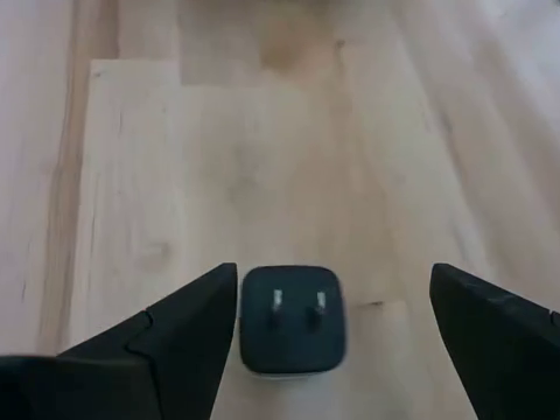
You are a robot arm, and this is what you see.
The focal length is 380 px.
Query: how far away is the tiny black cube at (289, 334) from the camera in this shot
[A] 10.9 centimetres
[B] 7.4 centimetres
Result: A
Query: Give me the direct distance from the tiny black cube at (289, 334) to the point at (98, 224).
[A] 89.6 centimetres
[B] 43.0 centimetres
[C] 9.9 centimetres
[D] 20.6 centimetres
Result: C
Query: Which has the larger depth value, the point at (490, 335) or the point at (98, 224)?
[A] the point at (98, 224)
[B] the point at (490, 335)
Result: A
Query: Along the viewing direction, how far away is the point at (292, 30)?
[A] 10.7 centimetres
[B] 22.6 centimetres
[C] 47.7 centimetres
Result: B
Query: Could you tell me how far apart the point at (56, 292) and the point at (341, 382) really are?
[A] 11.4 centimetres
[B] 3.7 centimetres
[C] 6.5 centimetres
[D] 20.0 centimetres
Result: A
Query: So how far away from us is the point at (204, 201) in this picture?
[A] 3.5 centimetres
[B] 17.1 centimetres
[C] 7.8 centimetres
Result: B
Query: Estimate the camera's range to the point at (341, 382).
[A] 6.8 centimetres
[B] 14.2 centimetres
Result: B
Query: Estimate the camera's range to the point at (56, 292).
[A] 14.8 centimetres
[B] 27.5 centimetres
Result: A
